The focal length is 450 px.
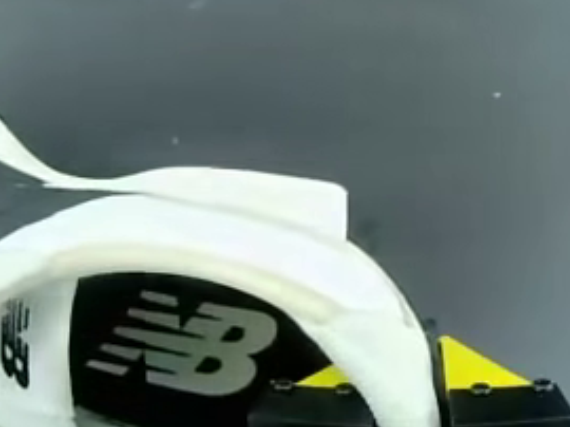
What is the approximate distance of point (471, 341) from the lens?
0.197m

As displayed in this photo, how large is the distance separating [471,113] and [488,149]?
0.019 meters

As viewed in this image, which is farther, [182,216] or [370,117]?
[370,117]

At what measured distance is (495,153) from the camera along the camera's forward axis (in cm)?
19.1

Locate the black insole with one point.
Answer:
[174, 347]

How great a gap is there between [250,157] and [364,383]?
0.118 meters

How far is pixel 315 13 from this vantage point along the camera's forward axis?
0.181 metres

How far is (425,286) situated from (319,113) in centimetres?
9.0

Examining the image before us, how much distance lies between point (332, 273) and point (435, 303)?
0.127 m

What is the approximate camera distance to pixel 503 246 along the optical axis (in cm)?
19.5

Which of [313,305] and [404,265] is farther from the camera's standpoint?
[404,265]

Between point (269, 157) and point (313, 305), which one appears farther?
point (269, 157)

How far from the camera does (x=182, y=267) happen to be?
3.46 inches

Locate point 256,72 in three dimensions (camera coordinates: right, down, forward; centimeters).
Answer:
(-1.4, -5.8, 18.1)

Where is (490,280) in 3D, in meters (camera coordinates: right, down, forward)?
(0.097, 0.034, 0.196)

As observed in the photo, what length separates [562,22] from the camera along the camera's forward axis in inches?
7.44

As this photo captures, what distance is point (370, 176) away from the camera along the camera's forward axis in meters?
0.188

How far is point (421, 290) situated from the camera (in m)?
0.193
